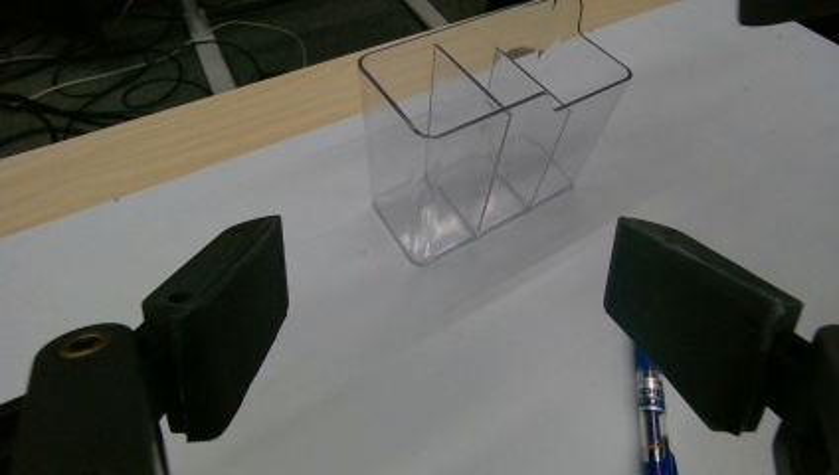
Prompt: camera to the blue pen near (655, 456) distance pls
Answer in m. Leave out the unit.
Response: 0.196

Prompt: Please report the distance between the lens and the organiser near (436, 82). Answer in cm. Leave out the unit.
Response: 21.9

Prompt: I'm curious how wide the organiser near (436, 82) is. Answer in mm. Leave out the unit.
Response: 141

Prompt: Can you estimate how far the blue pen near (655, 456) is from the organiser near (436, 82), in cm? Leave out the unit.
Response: 20.7

